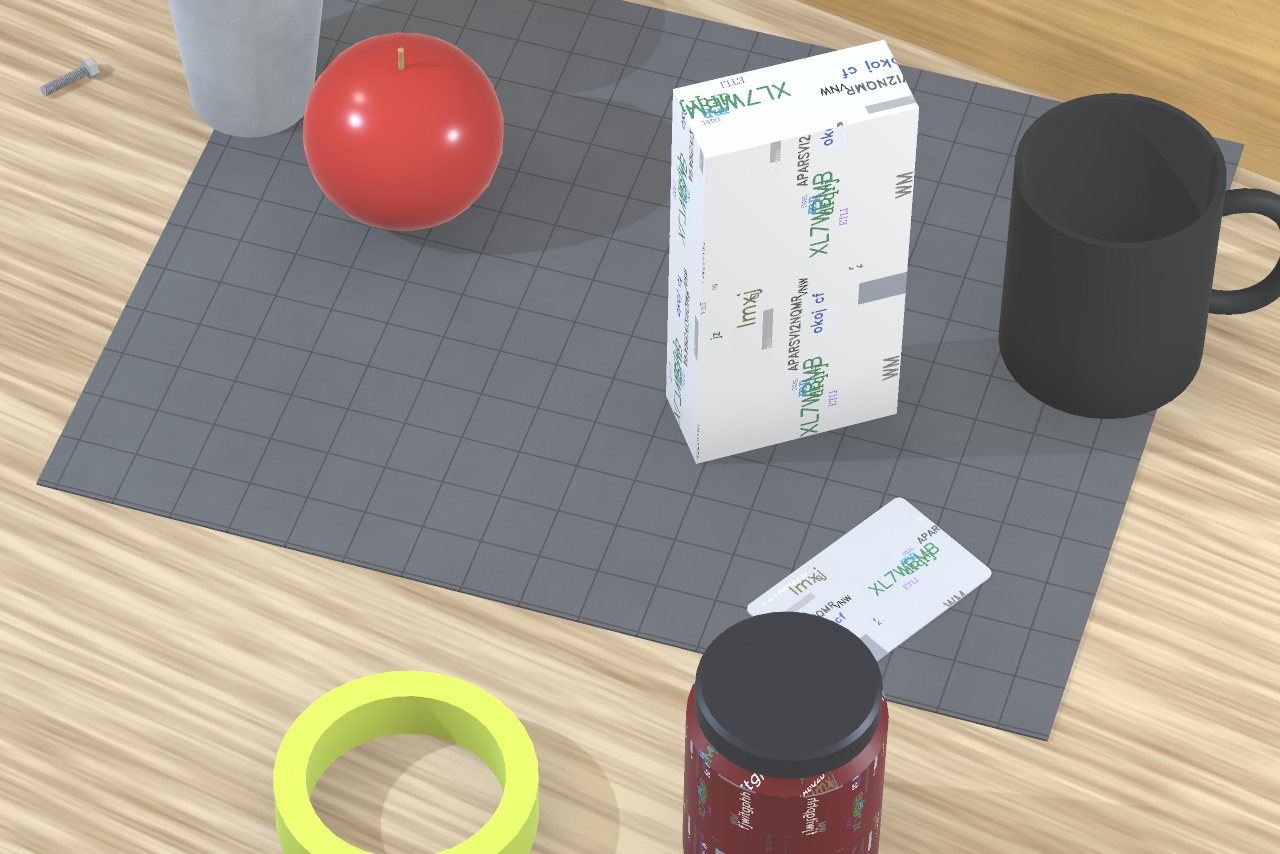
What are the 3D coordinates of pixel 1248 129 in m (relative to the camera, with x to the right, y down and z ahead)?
(0.304, -0.149, 2.684)

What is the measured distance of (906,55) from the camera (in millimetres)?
2316

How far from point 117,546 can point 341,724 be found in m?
0.14

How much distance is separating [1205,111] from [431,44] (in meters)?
0.60

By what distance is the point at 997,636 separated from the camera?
2109 mm

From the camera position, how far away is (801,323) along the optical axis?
6.950 feet

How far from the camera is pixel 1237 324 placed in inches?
87.32

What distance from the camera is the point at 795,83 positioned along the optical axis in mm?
2051

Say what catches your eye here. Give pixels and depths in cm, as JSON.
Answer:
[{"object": "jar", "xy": [785, 741], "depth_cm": 194.5}]

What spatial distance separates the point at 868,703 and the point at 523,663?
19.3 centimetres

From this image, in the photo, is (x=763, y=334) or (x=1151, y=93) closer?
(x=763, y=334)

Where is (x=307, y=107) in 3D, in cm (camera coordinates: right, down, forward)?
(-13.8, -13.2, 222.0)

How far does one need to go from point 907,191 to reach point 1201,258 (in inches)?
5.20

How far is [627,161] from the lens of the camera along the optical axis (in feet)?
7.45

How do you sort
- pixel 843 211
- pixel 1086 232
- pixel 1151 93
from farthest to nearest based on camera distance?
pixel 1151 93, pixel 1086 232, pixel 843 211

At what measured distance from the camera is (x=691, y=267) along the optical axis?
2.09 m

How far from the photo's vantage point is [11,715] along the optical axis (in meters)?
2.08
